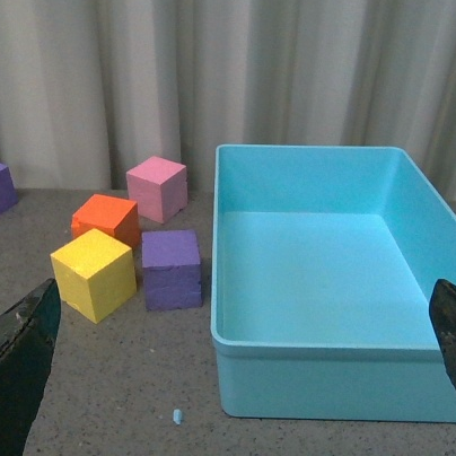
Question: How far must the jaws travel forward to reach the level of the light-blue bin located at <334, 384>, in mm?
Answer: 139 millimeters

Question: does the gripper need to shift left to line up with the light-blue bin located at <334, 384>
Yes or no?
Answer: No

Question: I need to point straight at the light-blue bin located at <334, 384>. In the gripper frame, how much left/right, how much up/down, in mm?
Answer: 92 millimeters to the right and 220 millimeters down

